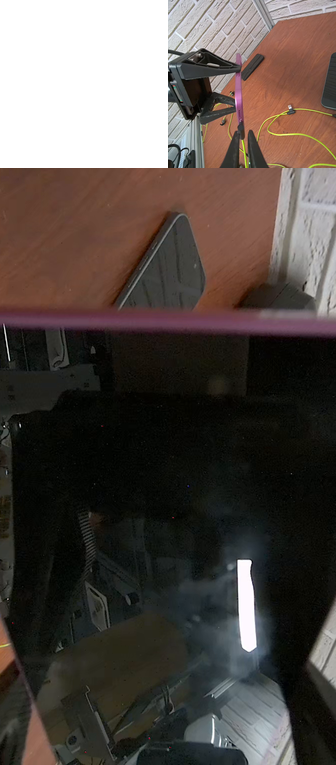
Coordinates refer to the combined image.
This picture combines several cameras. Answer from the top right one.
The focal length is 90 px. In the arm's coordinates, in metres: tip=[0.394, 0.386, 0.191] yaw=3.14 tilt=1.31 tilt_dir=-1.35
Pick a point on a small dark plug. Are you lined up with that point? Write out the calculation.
Small dark plug: at (241, 128)
Where the gripper would land if it went straight down: (298, 158)
Error right in the image ≈ 0.003 m
Error up in the image ≈ 0.003 m
Image right, in the arm's axes = (cos(yaw), sin(yaw)) = (cos(3.14), sin(3.14)) = (-1.000, 0.002)
Image up, in the arm's axes = (-sin(yaw), cos(yaw)) = (-0.002, -1.000)
Move = error right * image right + error up * image up = 0.003 * (-1.000, 0.002) + 0.003 * (-0.002, -1.000) = (-0.003, -0.003) m
New position = tip + move = (0.394, 0.386) + (-0.003, -0.003) = (0.391, 0.383) m
Length of the move = sqrt((-0.003)^2 + (-0.003)^2) = 0.004 m
Lined up (within 0.02 m)? 0.004 < 0.02, so yes
